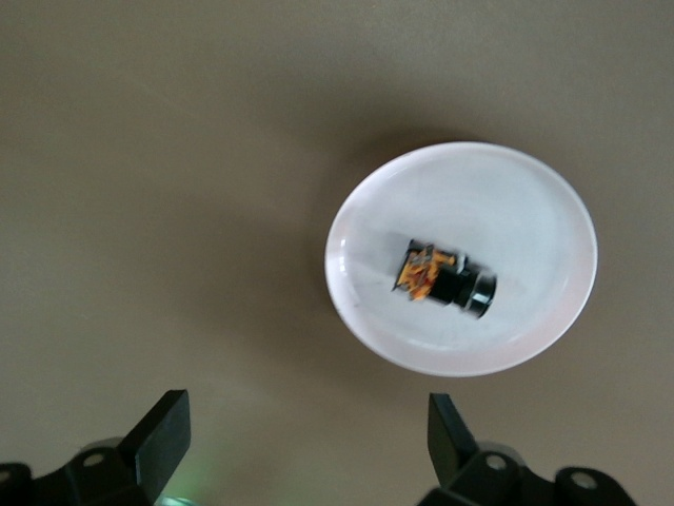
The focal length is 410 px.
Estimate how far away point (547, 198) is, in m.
0.264
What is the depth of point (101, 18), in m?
0.274
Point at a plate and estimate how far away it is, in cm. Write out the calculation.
Position in the image: (486, 200)
Edges: (325, 259), (596, 259)
Apparent size = 596 - 325 = 271 px
Physical size ≈ 18.5 cm
Depth = focal length * physical size / apparent size = 410 * 18.5 / 271 = 28.0 cm
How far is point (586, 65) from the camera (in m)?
0.236
